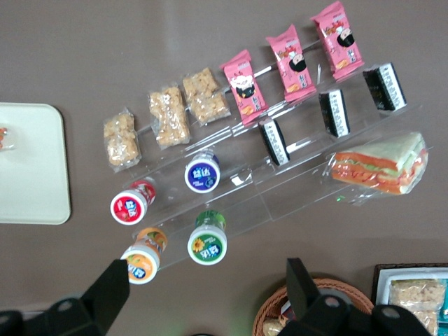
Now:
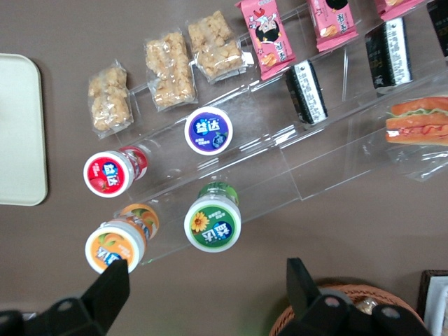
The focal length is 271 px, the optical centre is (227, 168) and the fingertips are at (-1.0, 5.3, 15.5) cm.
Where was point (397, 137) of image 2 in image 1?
[338, 176]
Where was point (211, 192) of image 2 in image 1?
[205, 222]
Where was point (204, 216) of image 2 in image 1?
[201, 241]
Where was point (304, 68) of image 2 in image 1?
[271, 127]
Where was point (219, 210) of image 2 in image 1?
[211, 236]
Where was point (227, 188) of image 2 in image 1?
[216, 216]
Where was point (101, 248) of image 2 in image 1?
[130, 264]
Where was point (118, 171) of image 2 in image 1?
[136, 205]
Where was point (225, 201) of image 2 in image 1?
[215, 230]
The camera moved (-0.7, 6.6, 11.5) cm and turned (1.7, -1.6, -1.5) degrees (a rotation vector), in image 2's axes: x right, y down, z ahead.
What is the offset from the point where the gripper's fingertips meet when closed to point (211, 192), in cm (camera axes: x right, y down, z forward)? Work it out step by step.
In image 1: (205, 222)
Lens distortion: small
With the camera's turn undone = (205, 222) rotated by (-1.7, 1.6, 1.5) degrees = (211, 230)
Disparity in y = 230 - 192 = 38 px
Pixels from centre = 230 - 168 = 62 px
Depth = (focal length × move down - pixels from centre × move ahead) / disparity = (271 × 6.6 - 62 × 11.5) / 38 = (1788.6 - 713) / 38 = 1075.6 / 38 = 28.3 cm
Right of the camera = (x - centre x) × depth / focal length = (211 - 227) × 28.3 / 271 = -1.7 cm
Down from the camera = (y - centre y) × depth / focal length = (192 - 168) × 28.3 / 271 = 2.5 cm
Offset = (right, down, depth) - fingertips = (-1.7, 2.5, 28.3) - (-1.0, 5.3, 15.5) = (-0.7, -2.8, 12.8) cm
Is that point where the fingertips would close? no
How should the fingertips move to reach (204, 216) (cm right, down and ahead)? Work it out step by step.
In image 1: (201, 241)
Lens distortion: small
With the camera's turn undone = (201, 241) rotated by (-1.7, 1.6, 1.5) degrees = (206, 249)
Disparity in y = 249 - 216 = 33 px
Pixels from centre = 249 - 168 = 81 px
Depth = (focal length × move down - pixels from centre × move ahead) / disparity = (271 × 6.6 - 81 × 11.5) / 33 = (1788.6 - 931.5) / 33 = 857.1 / 33 = 26.0 cm
Right of the camera = (x - centre x) × depth / focal length = (204 - 227) × 26.0 / 271 = -2.2 cm
Down from the camera = (y - centre y) × depth / focal length = (216 - 168) × 26.0 / 271 = 4.6 cm
Offset = (right, down, depth) - fingertips = (-2.2, 4.6, 26.0) - (-1.0, 5.3, 15.5) = (-1.2, -0.7, 10.5) cm
Is that point where the fingertips would close? no
